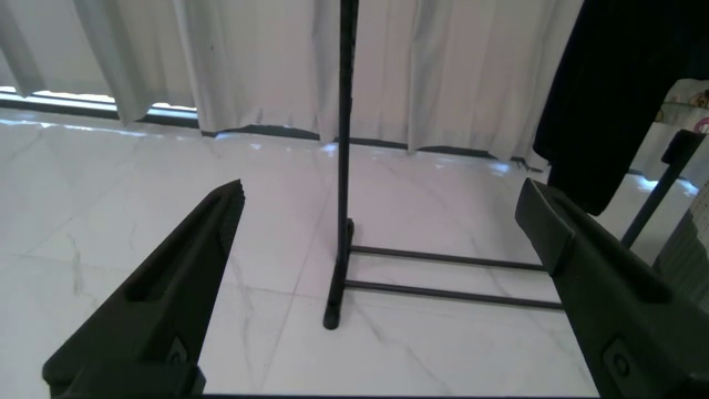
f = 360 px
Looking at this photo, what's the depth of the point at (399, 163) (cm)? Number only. 158.9
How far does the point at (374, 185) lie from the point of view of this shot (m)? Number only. 1.441
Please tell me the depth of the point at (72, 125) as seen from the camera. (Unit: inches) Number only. 66.2
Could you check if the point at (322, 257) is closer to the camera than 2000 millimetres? yep
